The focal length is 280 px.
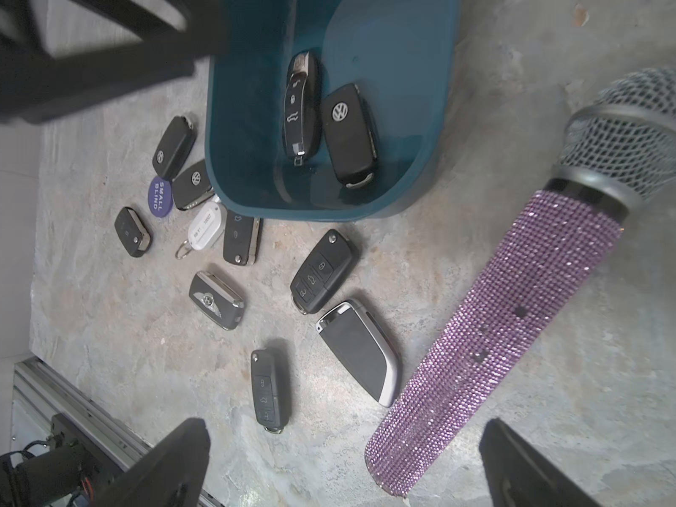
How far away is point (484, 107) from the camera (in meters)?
0.185

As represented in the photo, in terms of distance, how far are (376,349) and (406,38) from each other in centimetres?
21.2

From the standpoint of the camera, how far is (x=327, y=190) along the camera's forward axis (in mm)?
237

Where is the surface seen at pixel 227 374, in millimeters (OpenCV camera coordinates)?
(-114, 117, 292)

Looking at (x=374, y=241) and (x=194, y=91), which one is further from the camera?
(x=194, y=91)

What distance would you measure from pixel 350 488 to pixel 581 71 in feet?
1.005

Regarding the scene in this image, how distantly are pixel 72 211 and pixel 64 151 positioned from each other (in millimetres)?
106

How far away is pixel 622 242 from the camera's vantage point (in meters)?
0.150

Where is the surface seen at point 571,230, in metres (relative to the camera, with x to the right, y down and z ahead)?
(0.106, -0.010, 0.127)

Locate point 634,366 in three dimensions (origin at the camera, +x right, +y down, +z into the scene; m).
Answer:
(0.157, 0.056, 0.145)

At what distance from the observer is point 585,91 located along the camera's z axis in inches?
6.31

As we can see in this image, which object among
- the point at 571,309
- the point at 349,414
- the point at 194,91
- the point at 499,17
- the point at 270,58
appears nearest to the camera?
the point at 571,309

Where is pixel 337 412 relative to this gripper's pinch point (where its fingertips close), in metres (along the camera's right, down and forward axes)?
(-0.003, 0.069, 0.138)

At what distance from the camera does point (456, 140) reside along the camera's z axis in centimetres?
19.2

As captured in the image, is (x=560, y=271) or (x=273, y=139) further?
(x=273, y=139)

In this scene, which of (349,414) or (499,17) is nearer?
(499,17)

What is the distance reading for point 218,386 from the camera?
0.979 ft

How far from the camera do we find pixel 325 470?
233 mm

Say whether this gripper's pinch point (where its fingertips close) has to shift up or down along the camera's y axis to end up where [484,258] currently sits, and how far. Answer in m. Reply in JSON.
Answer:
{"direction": "up", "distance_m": 0.051}

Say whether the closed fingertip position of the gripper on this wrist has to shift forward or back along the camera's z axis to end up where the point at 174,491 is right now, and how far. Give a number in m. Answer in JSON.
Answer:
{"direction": "back", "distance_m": 0.019}

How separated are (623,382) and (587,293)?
0.046m

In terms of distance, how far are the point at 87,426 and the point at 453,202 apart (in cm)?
59.6

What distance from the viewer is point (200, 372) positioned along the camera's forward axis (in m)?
0.313

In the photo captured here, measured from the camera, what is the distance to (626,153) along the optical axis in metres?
0.116

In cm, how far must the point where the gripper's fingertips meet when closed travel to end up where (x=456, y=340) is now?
9.0

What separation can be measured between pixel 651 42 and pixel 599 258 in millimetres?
112

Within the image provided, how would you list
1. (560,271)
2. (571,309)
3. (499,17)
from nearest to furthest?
1. (560,271)
2. (571,309)
3. (499,17)
